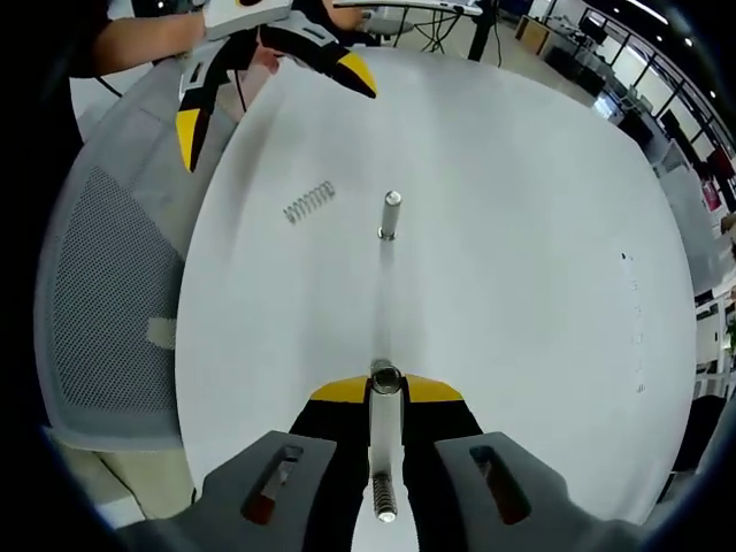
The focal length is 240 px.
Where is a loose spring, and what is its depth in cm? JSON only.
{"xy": [307, 201], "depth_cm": 22.3}
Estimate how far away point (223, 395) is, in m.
0.162
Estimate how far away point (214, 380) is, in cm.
16.5
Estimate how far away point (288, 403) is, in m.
0.166
